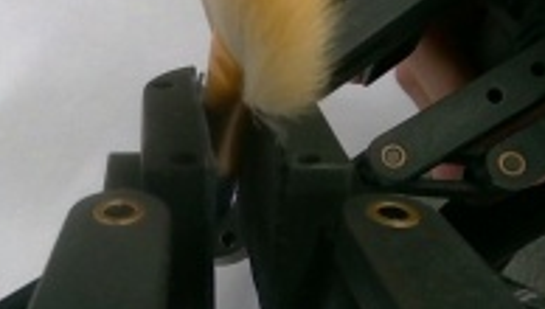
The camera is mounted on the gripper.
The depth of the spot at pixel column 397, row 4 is 149mm.
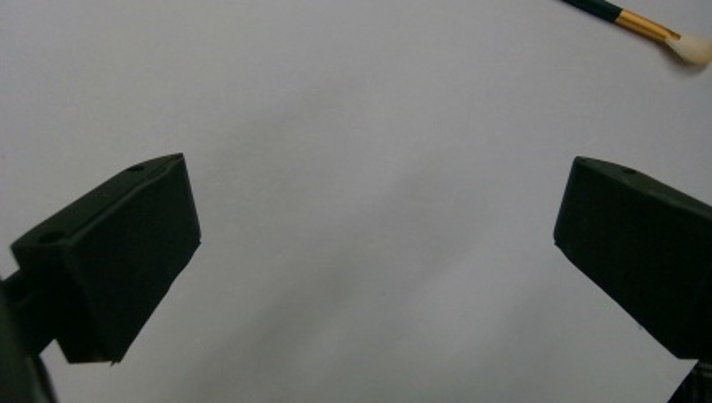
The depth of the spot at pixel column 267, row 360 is 140mm.
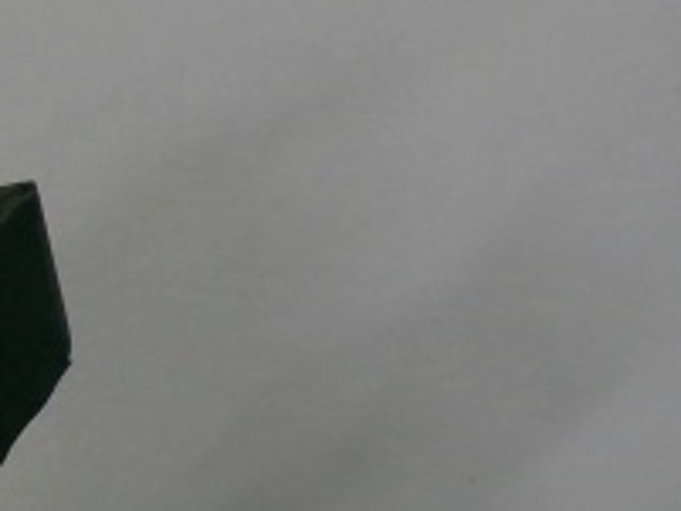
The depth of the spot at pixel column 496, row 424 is 157mm.
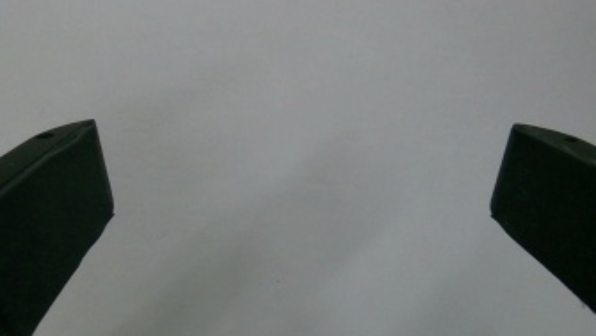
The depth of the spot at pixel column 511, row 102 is 216mm.
